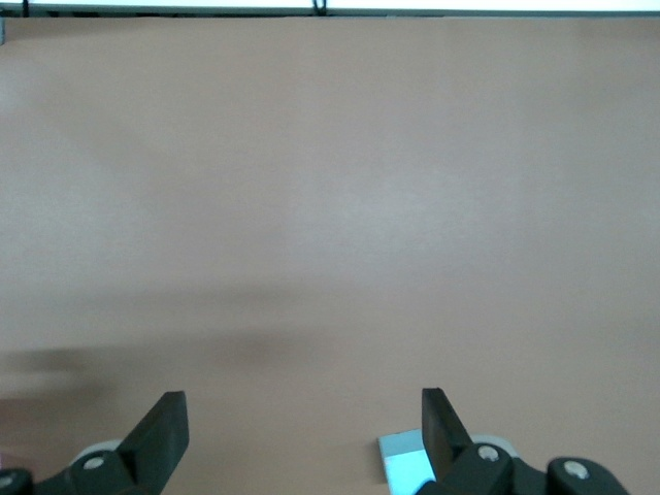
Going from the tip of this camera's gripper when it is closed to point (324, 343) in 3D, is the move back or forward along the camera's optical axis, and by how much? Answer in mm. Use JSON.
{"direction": "forward", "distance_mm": 416}

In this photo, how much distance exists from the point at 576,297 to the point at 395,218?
0.292 metres

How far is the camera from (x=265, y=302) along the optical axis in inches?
22.76

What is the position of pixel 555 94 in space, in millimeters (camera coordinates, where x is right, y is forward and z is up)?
(326, 579, 227)

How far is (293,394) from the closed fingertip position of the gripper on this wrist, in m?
0.446

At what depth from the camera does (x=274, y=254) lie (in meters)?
0.578

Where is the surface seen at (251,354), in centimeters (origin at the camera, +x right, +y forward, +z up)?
(-11.8, 57.9, -15.3)

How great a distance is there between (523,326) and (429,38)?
44.2cm

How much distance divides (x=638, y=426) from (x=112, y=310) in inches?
31.14

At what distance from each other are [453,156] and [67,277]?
587 millimetres

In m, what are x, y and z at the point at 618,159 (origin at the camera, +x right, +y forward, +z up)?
(0.419, 0.580, 0.132)

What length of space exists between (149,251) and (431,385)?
45.5 centimetres

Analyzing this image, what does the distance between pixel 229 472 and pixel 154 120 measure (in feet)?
1.725

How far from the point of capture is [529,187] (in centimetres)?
58.0

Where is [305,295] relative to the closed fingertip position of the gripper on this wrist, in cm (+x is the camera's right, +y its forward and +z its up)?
(-2.8, 41.5, -0.7)

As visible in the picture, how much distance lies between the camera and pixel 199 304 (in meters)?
0.577

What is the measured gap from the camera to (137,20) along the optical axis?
0.570 meters

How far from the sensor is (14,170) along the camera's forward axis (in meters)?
0.572

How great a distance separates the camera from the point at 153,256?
0.576 meters

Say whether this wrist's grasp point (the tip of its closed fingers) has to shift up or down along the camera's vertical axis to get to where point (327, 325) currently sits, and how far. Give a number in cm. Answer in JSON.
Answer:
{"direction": "down", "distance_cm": 5.1}

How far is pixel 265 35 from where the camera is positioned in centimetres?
57.4

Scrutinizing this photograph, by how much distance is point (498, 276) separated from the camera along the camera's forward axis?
1.907 feet
